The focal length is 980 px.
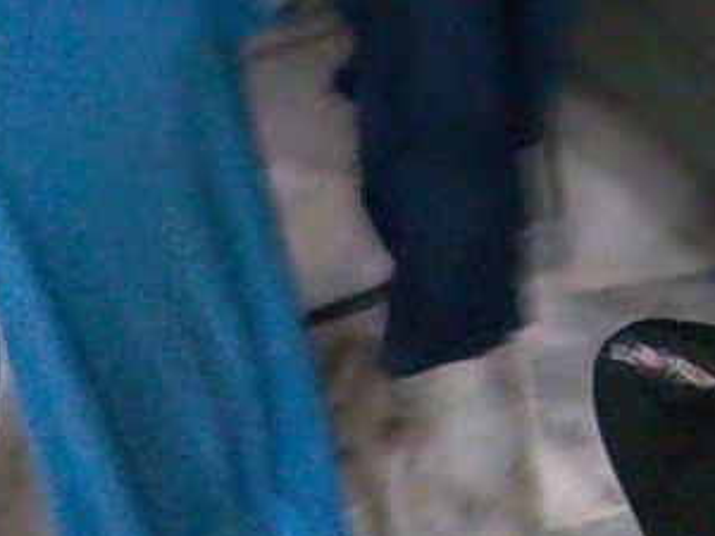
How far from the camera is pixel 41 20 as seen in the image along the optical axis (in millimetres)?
375

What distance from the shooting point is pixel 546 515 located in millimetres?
904

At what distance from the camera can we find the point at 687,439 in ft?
0.290

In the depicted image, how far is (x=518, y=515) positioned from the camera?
905 mm

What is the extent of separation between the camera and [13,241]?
0.368 metres

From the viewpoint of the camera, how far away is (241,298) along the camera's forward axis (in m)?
0.544

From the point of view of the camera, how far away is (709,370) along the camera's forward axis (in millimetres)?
86

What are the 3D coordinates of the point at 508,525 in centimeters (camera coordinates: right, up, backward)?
(13.8, -23.8, -89.9)

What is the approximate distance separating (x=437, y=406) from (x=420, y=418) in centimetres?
2.4

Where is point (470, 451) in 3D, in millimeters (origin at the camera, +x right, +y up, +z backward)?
(109, -182, -960)

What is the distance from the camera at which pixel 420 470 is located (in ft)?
3.100

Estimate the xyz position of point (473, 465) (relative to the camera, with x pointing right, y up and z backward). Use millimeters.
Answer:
(110, -194, -948)

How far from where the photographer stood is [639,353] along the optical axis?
98mm
